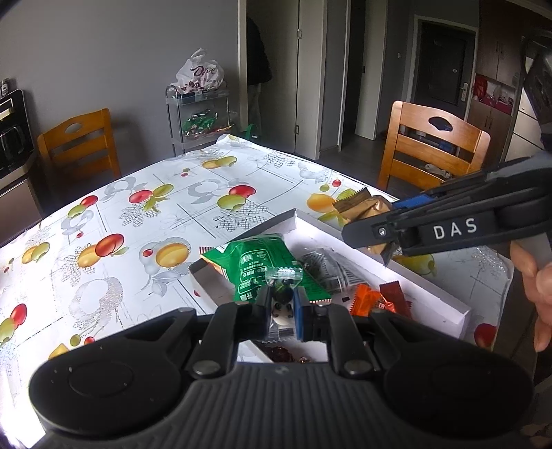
The surface at (273, 245) — depth? Roughly 0.9 ft.
From where this photo was taken, how far away is the surface at (220, 88)? Roughly 4.1 ft.
What's the range from the camera to the surface at (267, 72)? Roughly 6.0 ft.
Which is further off, the surface at (274, 103) or the surface at (228, 425)? The surface at (274, 103).
